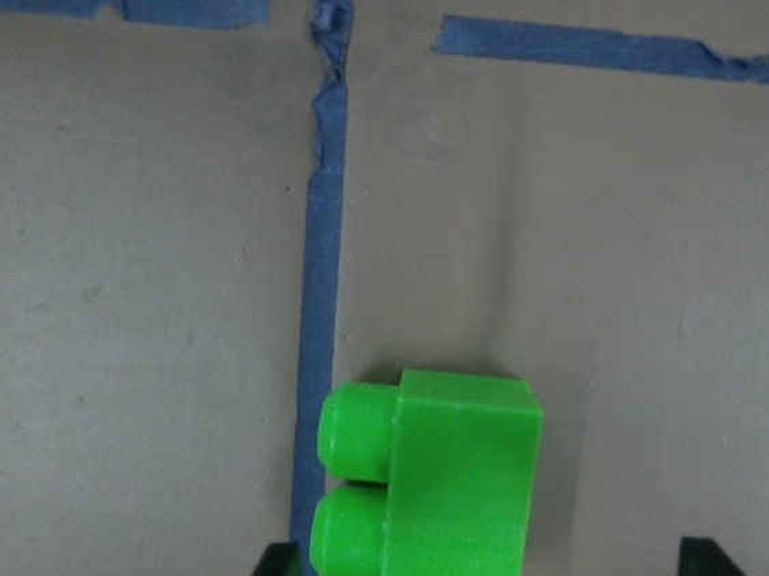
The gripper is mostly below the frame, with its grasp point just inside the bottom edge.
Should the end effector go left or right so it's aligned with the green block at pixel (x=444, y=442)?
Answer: left
